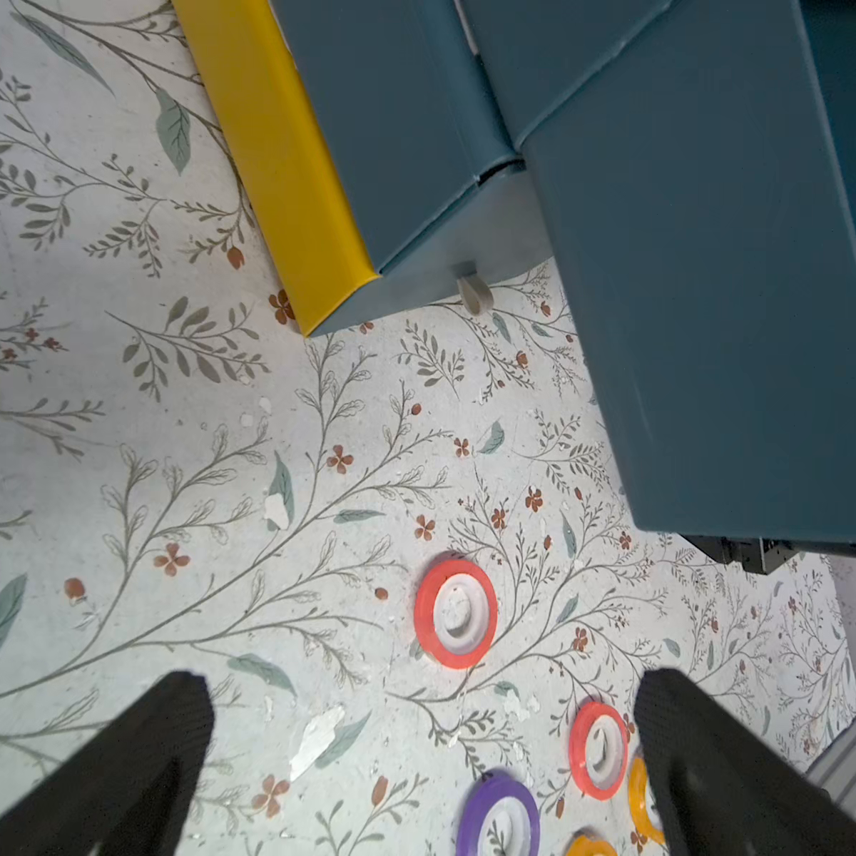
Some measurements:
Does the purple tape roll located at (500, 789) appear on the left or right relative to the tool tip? right
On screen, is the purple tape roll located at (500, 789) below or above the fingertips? below
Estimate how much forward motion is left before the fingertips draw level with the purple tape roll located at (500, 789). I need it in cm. about 9.1 centimeters
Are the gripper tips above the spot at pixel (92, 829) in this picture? yes
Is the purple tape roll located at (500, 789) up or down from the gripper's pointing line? down
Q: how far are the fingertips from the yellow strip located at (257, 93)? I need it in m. about 0.221 meters
